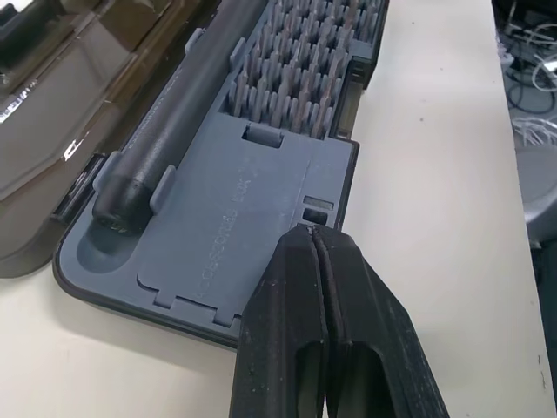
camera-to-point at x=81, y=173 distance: 11.6 centimeters.
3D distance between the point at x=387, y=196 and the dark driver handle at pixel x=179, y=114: 8.1 centimeters.
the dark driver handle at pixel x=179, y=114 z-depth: 11.8 centimeters.
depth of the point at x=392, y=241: 12.0 centimeters.
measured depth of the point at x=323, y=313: 6.1 centimeters.
